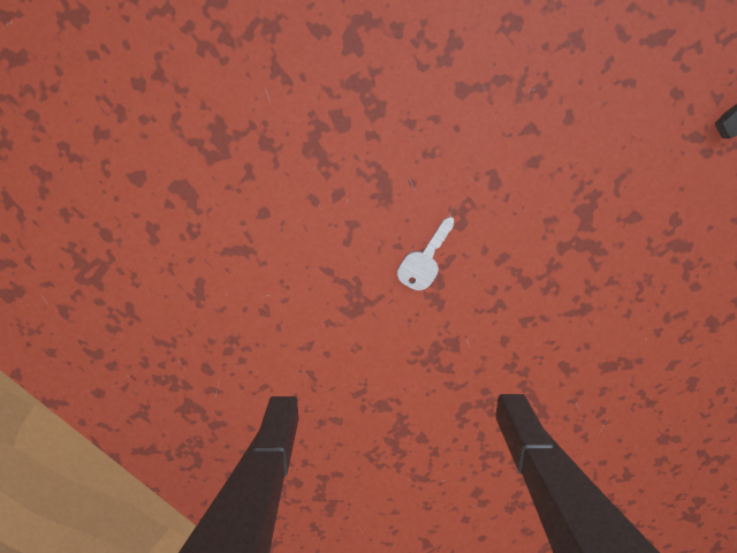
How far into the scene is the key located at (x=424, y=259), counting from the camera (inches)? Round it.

Estimated at 9 inches.

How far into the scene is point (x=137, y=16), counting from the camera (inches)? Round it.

Estimated at 8 inches.

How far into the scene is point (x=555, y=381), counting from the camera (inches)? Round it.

Estimated at 10 inches.

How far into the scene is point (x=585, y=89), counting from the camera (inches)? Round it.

Estimated at 8 inches.

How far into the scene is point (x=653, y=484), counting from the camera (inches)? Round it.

Estimated at 12 inches.

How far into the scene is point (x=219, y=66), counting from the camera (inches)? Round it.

Estimated at 8 inches.

